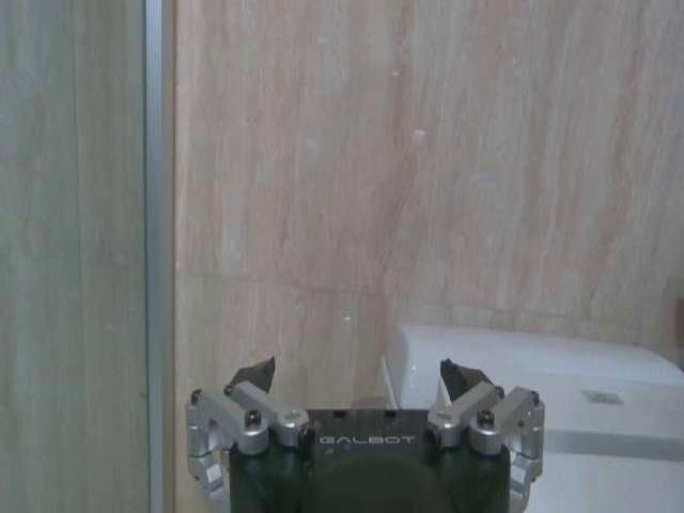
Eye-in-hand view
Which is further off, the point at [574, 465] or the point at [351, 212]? The point at [351, 212].
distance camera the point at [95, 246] 0.558 m.
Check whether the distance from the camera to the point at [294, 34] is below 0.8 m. Yes.
